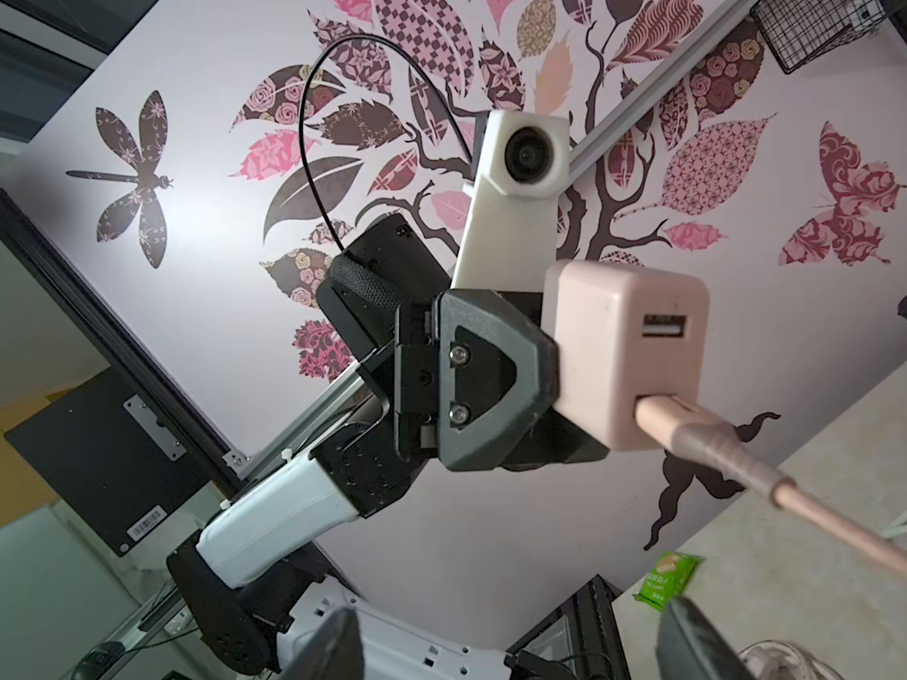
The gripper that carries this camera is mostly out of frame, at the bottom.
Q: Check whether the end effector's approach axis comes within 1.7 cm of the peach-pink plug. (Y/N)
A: N.
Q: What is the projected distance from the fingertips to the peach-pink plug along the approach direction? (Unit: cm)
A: 4.6 cm.
